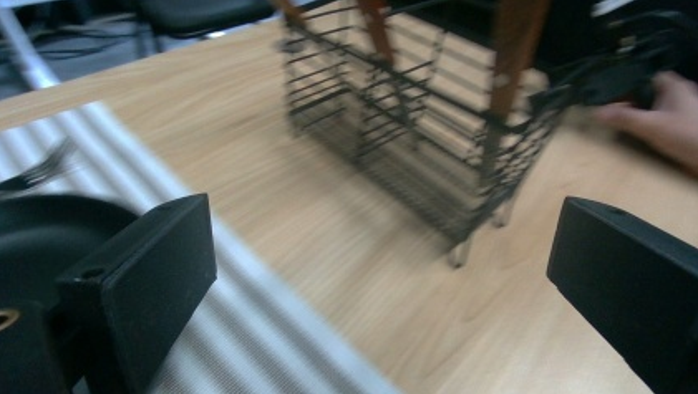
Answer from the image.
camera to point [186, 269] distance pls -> The range from the camera to point [186, 269] is 7.7 centimetres.
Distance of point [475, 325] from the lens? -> The z-distance from the camera to point [475, 325] is 24.3 centimetres.
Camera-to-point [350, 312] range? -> In camera coordinates, point [350, 312] has a depth of 24.3 centimetres.
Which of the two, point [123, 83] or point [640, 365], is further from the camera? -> When point [123, 83] and point [640, 365] are compared by camera distance, the farther is point [123, 83].
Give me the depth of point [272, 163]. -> The range from the camera to point [272, 163] is 33.8 centimetres.
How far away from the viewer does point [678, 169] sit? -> Relative to the camera, point [678, 169] sits at a depth of 37.4 centimetres.
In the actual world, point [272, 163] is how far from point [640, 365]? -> Point [272, 163] and point [640, 365] sit about 30.5 centimetres from each other.
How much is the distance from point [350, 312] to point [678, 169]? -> The Euclidean distance from point [350, 312] to point [678, 169] measures 38.3 centimetres.
